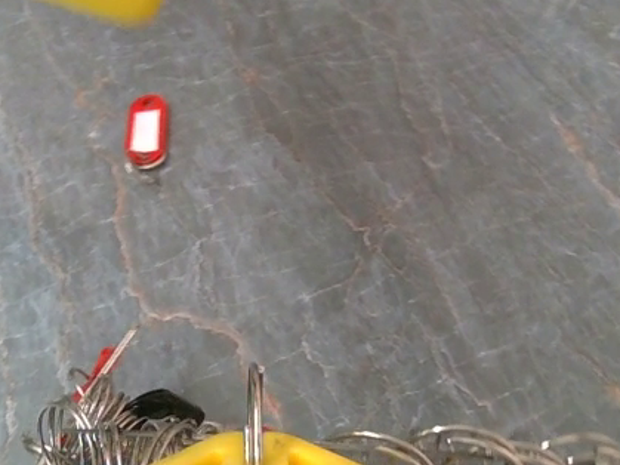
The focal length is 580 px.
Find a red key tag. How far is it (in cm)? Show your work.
Pixel: (148, 131)
Endpoints: (126, 132), (167, 132)
Size in pixels = 167 - 126 = 41 px
Actual size ≈ 2.3 cm
Depth = focal length · actual size / size in pixels = 580 · 2.3 / 41 = 32.5 cm
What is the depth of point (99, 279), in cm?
28.0
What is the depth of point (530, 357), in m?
0.290
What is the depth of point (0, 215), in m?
0.290
